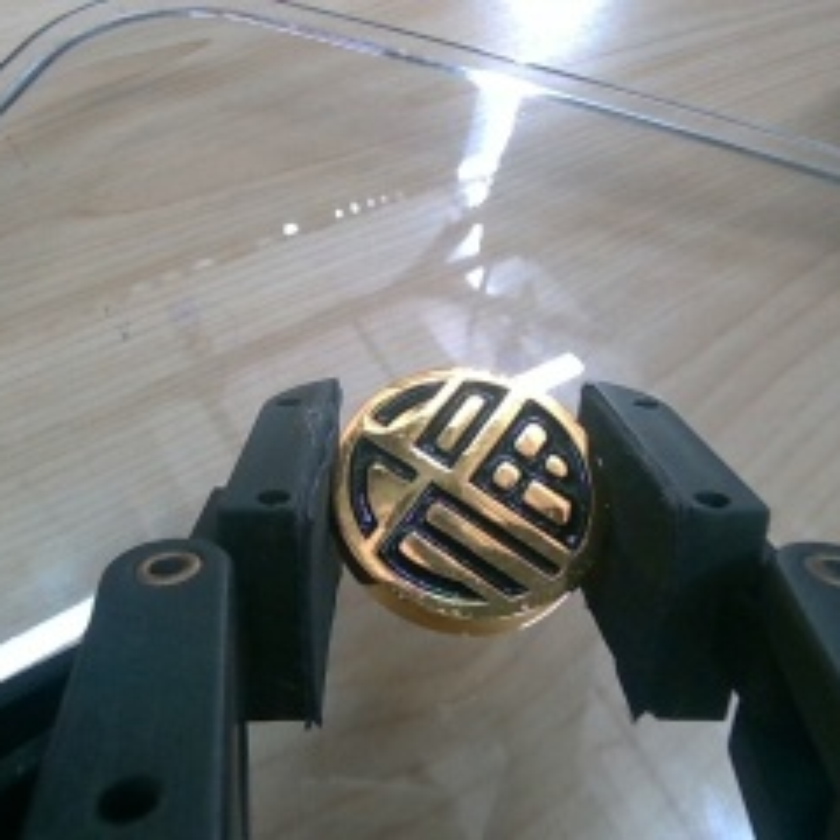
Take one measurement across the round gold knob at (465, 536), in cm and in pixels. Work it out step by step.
Actual span ≈ 3.4 cm
Edge pixels: (465, 369), (465, 631)
Span in the image = 631 - 369 = 262 px
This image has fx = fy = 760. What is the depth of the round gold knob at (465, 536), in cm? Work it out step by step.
Depth = focal length × actual span / span in the image = 760 × 3.4 / 262 = 9.9 cm
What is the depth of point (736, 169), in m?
0.197
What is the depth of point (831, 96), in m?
0.216
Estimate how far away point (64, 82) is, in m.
0.211
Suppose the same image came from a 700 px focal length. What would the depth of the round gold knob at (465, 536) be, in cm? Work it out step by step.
Depth = focal length × actual span / span in the image = 700 × 3.4 / 262 = 9.1 cm
